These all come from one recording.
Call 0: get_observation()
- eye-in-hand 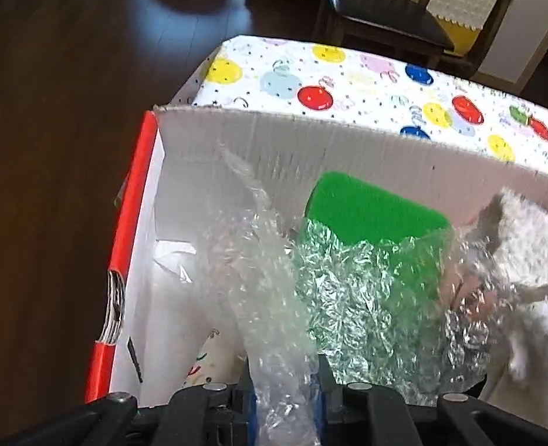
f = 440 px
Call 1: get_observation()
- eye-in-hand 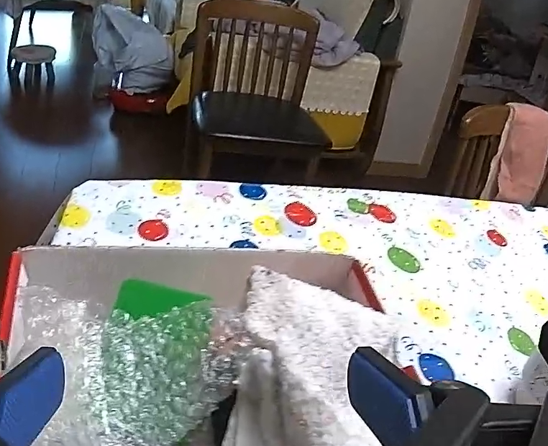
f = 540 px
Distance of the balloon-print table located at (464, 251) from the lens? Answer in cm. About 69.8 cm
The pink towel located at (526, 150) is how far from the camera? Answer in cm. About 130.9 cm
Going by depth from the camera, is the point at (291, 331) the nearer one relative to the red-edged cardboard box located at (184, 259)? Yep
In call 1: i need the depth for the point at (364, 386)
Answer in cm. About 12.5 cm
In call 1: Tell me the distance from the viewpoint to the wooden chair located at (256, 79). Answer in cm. About 193.1 cm
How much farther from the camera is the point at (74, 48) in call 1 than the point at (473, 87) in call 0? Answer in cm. 271.9 cm
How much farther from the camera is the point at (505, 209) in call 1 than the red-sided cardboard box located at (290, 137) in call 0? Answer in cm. 61.6 cm
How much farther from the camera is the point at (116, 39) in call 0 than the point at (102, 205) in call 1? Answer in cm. 106.3 cm
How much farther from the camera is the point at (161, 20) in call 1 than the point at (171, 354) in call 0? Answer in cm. 286.3 cm
